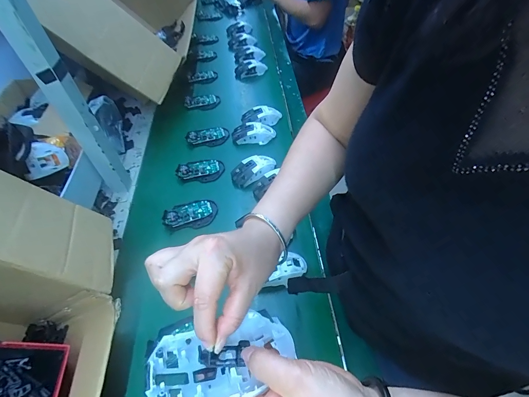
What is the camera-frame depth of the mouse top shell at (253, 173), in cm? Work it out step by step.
Opposite edges: (234, 185), (272, 158)
True size across the view ≈ 11.5 cm
Size in pixels = √((272 − 234)² + (185 − 158)²) = 47 px
Focal length ≈ 290 px
Depth = focal length × true size / size in pixels = 290 × 11.5 / 47 = 71.0 cm
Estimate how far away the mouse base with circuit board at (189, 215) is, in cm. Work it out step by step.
Opposite edges: (162, 219), (217, 211)
True size across the view ≈ 12.4 cm
Size in pixels = √((217 − 162)² + (219 − 211)²) = 56 px
Depth = focal length × true size / size in pixels = 290 × 12.4 / 56 = 64.2 cm
